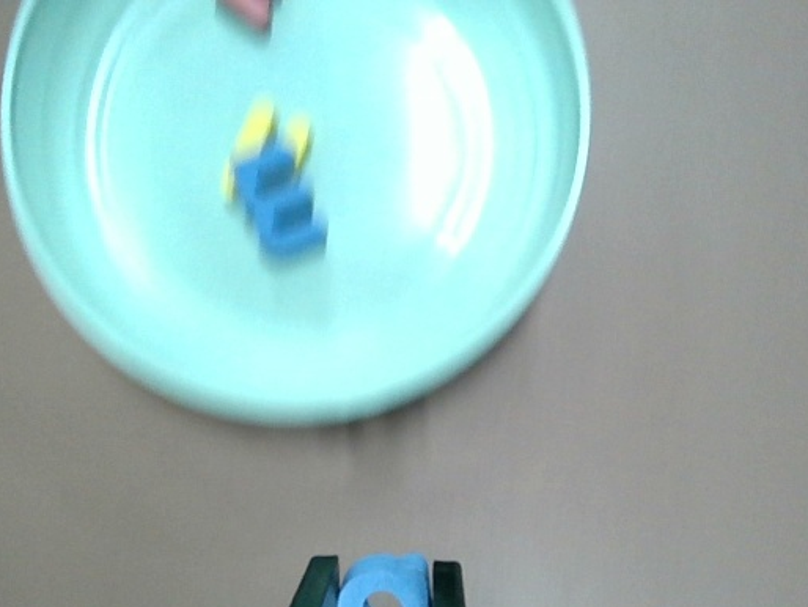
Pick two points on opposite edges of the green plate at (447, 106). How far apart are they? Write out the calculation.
Physical span ≈ 18.8 cm
Opposite edges: (13, 212), (572, 212)
Span in the image = 572 - 13 = 559 px
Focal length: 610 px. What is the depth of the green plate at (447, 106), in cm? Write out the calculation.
Depth = focal length * physical span / span in the image = 610 * 18.8 / 559 = 20.5 cm
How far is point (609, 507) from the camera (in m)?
0.232
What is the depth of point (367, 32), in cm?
22.6
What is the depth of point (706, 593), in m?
0.232
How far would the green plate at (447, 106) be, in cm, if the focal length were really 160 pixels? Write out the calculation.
Depth = focal length * physical span / span in the image = 160 * 18.8 / 559 = 5.4 cm
